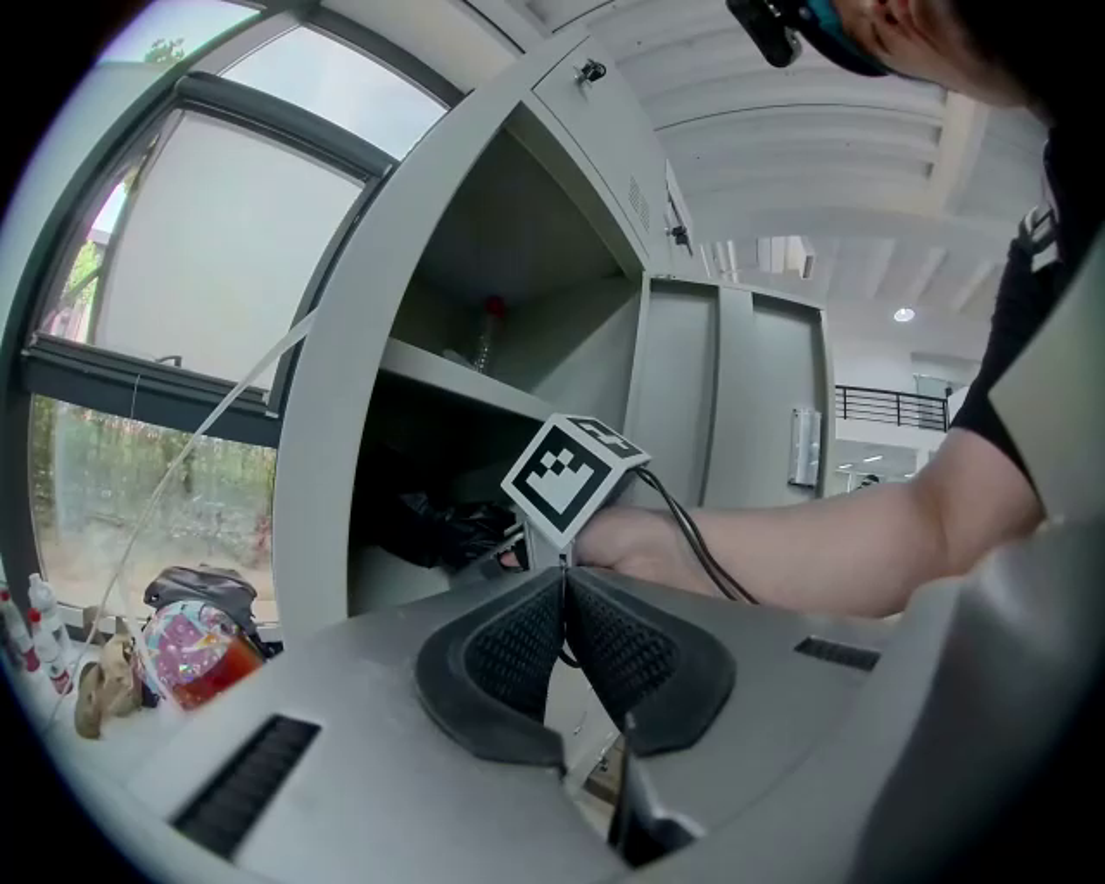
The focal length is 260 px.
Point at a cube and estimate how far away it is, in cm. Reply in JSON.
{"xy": [572, 480], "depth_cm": 17.0}
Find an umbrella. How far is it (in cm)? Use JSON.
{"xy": [432, 522], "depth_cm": 23.6}
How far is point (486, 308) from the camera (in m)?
0.470
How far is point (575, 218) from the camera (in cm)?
23.2
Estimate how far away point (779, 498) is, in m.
0.238
